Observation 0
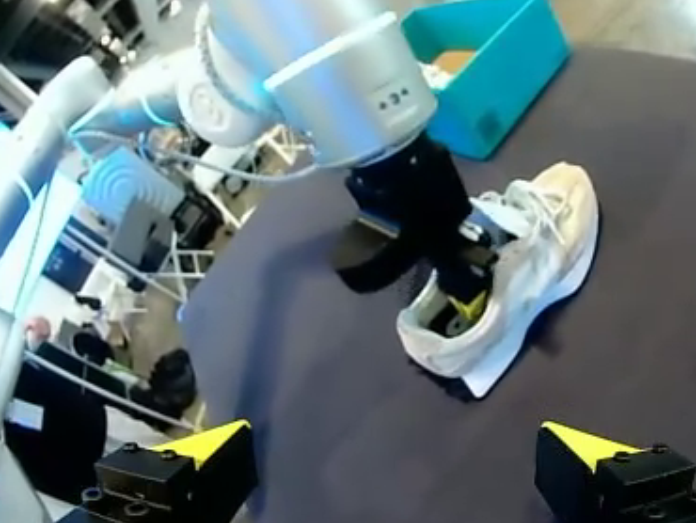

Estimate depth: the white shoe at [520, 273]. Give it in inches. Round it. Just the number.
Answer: 13
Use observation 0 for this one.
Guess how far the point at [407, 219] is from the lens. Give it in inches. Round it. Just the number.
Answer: 11
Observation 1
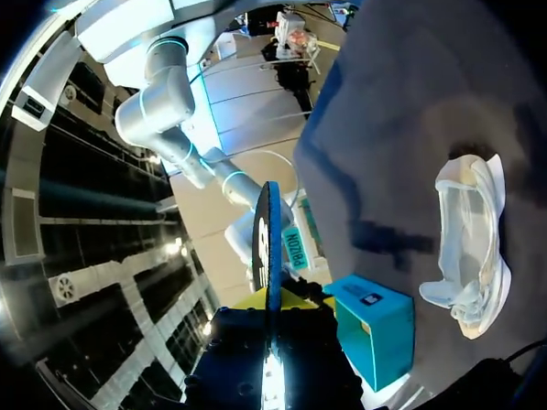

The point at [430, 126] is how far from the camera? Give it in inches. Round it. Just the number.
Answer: 9
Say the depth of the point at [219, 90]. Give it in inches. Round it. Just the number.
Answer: 87
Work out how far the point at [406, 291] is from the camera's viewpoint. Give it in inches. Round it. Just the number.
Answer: 15
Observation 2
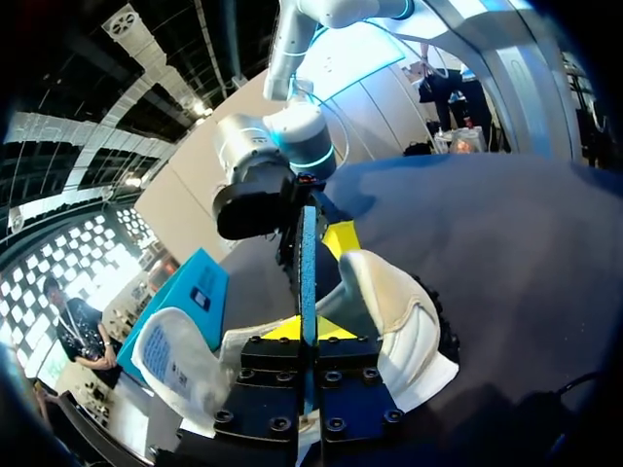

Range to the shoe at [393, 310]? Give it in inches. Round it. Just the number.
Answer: 3
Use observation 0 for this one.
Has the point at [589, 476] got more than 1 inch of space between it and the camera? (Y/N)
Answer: Y.
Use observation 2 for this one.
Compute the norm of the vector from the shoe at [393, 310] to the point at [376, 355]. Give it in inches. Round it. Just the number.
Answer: 1
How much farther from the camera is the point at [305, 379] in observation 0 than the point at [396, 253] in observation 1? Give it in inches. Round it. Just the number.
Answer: 6
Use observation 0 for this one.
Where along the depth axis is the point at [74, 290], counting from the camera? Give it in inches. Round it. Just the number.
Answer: 164
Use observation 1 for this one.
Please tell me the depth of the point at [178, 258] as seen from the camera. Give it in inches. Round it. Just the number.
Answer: 268
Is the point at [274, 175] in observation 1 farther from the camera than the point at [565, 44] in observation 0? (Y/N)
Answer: Y.
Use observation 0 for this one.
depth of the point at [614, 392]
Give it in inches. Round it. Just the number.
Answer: 11
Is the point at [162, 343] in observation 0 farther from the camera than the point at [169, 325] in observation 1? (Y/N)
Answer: N.
